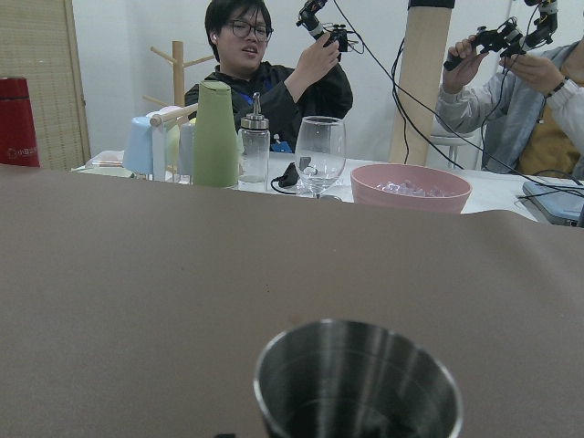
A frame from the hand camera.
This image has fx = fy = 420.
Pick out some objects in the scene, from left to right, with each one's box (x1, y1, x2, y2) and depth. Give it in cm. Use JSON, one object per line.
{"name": "red thermos", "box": [0, 78, 40, 167], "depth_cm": 64.6}
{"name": "light blue cup", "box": [122, 117, 153, 174], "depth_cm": 71.2}
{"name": "wooden rack", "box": [142, 41, 214, 107], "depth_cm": 98.5}
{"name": "glass dispenser bottle", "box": [238, 92, 270, 192], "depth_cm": 77.0}
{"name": "clear wine glass", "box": [295, 116, 346, 199], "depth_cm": 60.4}
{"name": "pink bowl", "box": [350, 163, 472, 214], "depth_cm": 76.1}
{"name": "blue laptop", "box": [523, 181, 584, 226], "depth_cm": 82.8}

